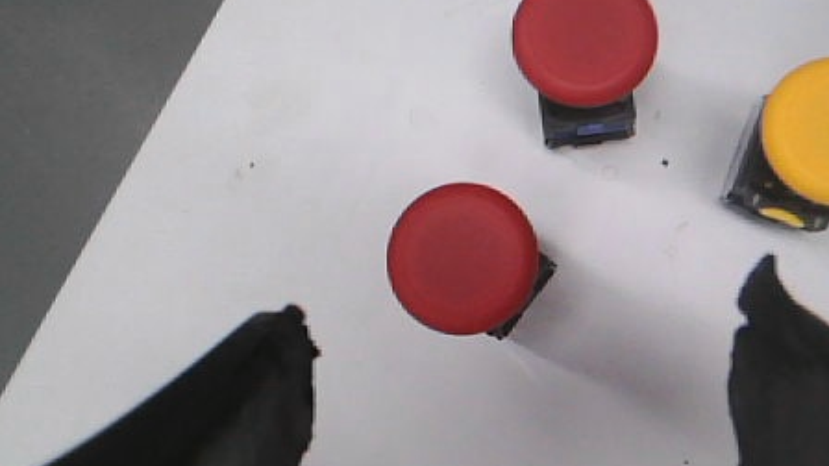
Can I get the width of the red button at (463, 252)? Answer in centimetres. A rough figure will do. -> about 4 centimeters
